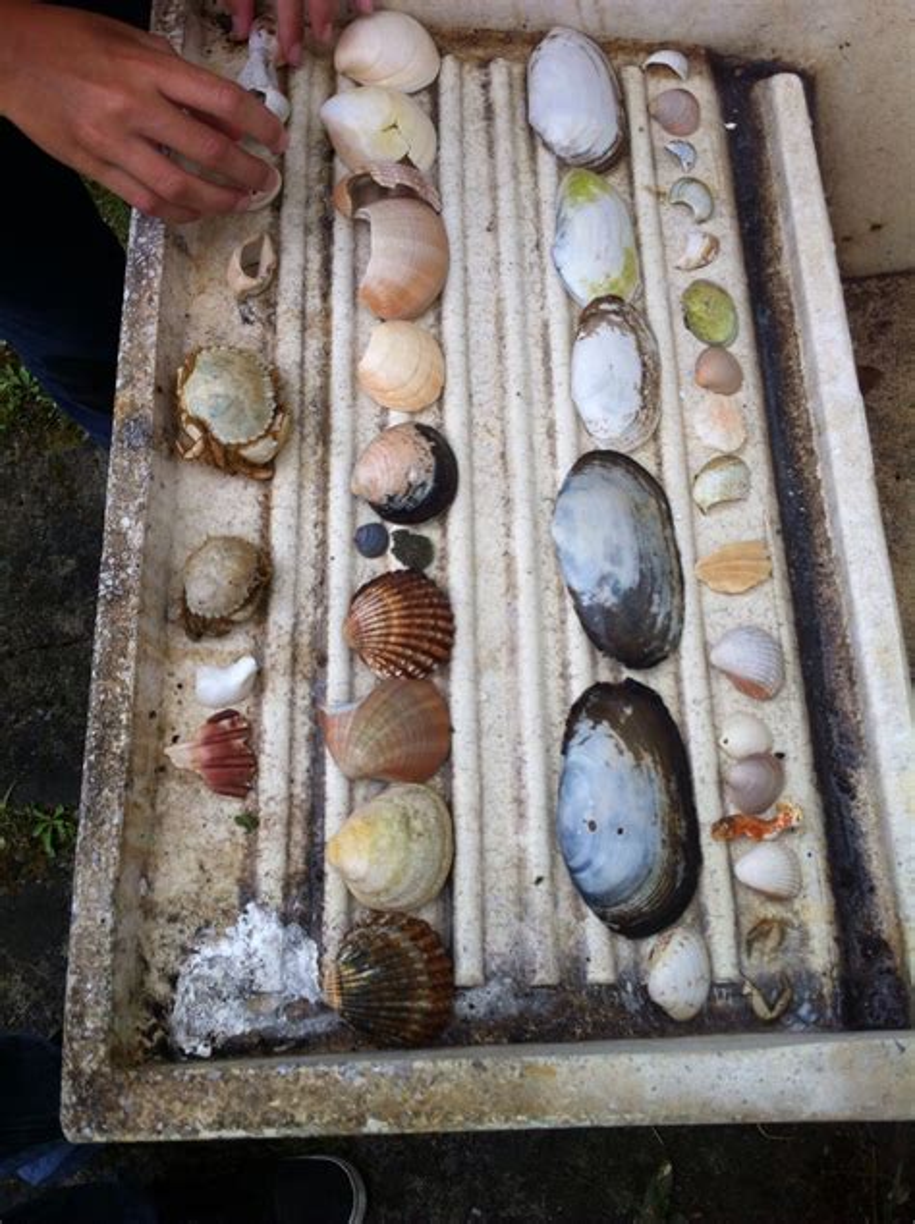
[request] Would a 10 centimeters slot accommodate the brown scallop shell @ 400,624 widthwise?
1. Yes
2. No
[reply] 1. Yes
[request] Determine whether the seashell @ 628,809 is narrower than 3 centimeters.
1. Yes
2. No
[reply] 2. No
[request] I need the length of the seashell @ 628,809.
1. 7 centimeters
2. 13 centimeters
[reply] 2. 13 centimeters
[request] From the image, estimate how long the small white shell @ 680,973 really is.
1. 5 centimeters
2. 9 centimeters
[reply] 1. 5 centimeters
[request] teleop here, will the ribbed scallop shell @ 392,981 fit between the pads at 9 centimeters open?
1. No
2. Yes
[reply] 2. Yes
[request] From this photo, how wide is the small white shell @ 680,973?
1. 14 centimeters
2. 3 centimeters
3. 2 centimeters
4. 7 centimeters
[reply] 2. 3 centimeters
